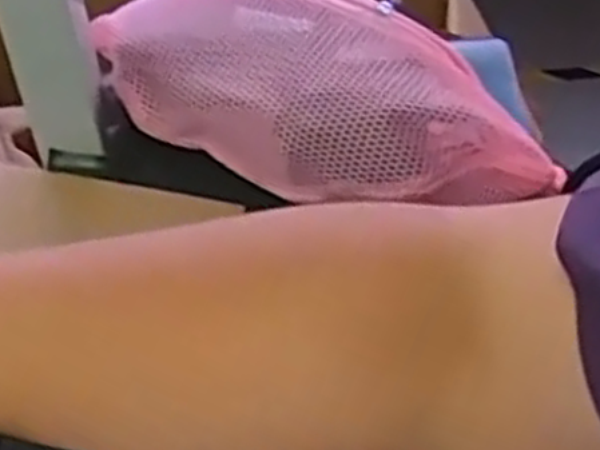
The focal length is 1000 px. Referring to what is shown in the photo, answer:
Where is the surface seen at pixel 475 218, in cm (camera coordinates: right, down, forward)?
(6.2, -0.2, 36.0)

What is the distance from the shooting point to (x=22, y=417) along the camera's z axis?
14.12 inches

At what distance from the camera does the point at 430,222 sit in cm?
36.2

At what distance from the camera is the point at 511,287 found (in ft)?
1.126

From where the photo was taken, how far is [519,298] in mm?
342

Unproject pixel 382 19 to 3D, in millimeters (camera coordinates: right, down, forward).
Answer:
(48, -118, 583)

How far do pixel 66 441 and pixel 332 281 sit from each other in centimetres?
11.7

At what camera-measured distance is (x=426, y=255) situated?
35.3 centimetres

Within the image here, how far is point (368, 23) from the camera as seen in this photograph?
58.5 centimetres

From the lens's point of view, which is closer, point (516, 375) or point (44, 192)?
point (516, 375)

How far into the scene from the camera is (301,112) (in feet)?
1.818

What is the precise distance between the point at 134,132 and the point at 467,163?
20.7cm

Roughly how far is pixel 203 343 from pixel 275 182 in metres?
0.245

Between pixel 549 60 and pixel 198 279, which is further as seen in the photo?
pixel 549 60

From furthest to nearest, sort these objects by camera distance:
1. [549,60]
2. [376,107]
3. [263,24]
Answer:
1. [549,60]
2. [263,24]
3. [376,107]

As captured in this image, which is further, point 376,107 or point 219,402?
point 376,107

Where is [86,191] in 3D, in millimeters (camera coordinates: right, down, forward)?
(-126, -20, 588)

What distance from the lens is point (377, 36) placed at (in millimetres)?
579

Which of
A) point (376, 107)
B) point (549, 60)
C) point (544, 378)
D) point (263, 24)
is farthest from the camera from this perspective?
point (549, 60)

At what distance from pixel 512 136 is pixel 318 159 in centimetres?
10.6

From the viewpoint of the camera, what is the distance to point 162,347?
341 mm

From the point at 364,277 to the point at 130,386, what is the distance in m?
0.089
